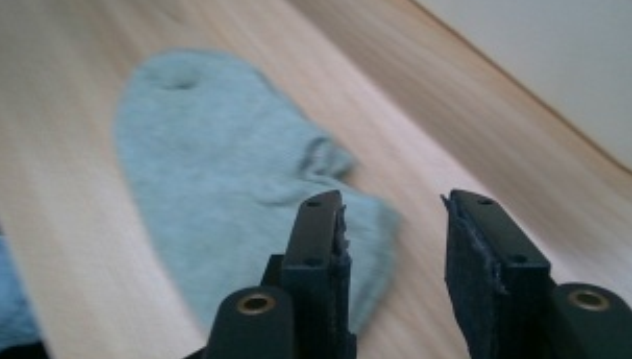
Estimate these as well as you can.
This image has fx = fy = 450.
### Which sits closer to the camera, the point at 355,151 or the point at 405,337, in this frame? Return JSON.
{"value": "point at 405,337"}

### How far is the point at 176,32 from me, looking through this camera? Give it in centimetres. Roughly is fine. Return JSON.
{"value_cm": 25}

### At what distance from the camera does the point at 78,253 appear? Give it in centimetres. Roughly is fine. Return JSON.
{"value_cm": 20}

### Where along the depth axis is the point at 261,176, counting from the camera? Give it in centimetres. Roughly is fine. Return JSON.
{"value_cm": 19}

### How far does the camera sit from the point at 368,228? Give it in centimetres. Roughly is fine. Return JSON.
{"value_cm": 17}

